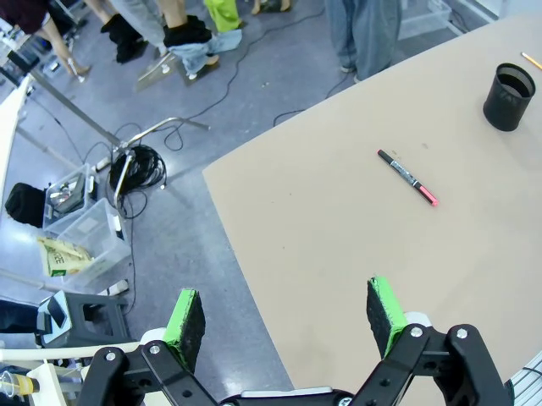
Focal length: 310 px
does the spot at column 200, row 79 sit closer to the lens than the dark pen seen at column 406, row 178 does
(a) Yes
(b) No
b
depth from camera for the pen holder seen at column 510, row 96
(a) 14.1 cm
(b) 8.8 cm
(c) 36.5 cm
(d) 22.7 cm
c
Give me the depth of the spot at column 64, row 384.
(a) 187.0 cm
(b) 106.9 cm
b
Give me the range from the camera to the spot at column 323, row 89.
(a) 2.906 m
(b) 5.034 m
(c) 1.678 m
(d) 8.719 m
c
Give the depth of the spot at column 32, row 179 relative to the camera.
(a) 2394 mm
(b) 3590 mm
a
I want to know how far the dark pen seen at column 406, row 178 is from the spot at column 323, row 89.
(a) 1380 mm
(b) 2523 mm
a
